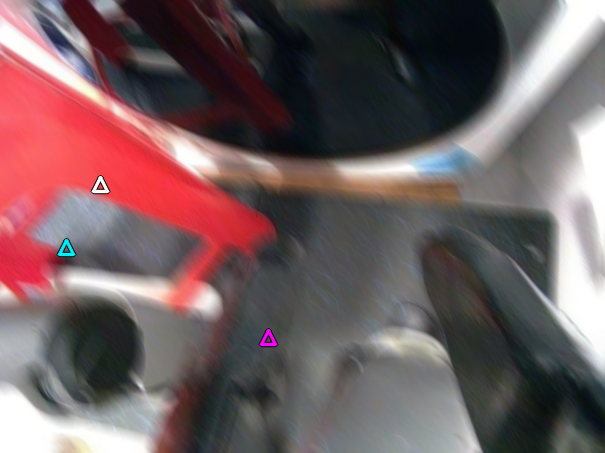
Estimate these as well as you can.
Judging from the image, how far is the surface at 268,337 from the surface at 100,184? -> About 33.8 centimetres.
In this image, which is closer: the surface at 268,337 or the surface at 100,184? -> The surface at 268,337.
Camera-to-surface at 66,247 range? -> About 75.3 centimetres.
